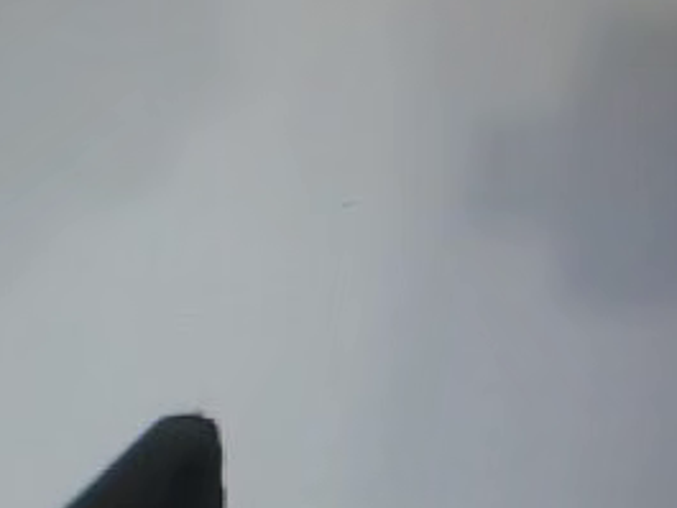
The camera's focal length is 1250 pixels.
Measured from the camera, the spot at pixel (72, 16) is 26.1 centimetres away.
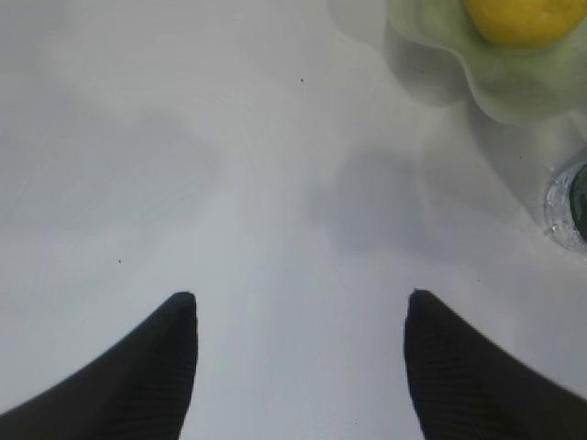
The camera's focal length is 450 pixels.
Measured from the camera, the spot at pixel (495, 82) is 29.2 centimetres away.
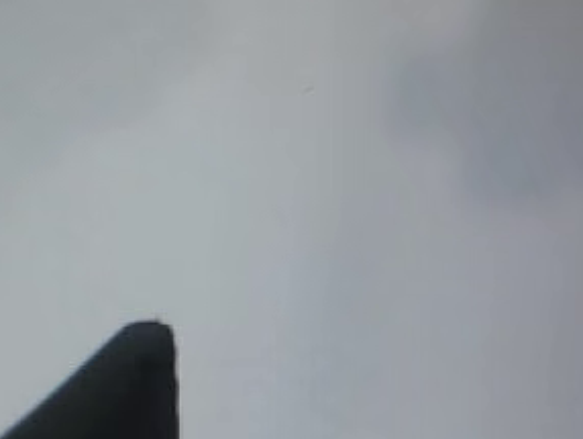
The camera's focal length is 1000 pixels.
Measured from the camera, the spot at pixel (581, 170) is 25.0 centimetres away.
